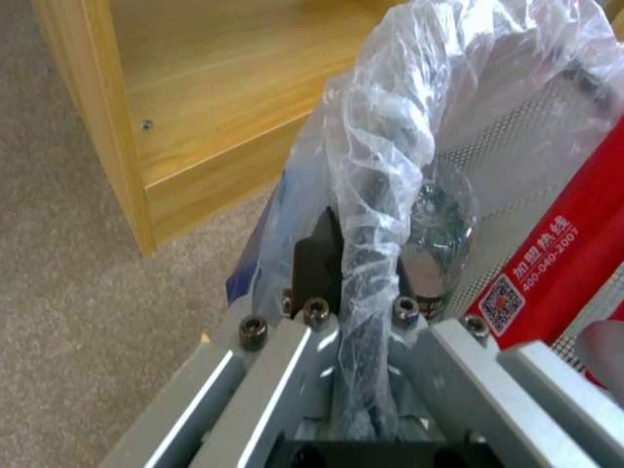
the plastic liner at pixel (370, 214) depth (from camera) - 10.3cm.
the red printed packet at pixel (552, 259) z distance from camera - 16.6cm.
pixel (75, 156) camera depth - 44.5cm.
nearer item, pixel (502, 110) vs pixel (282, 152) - Pixel (502, 110).
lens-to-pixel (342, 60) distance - 53.2cm.
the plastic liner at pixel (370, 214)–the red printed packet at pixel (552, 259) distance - 12.7cm.
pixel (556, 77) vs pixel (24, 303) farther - Pixel (24, 303).
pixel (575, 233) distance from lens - 15.8cm.
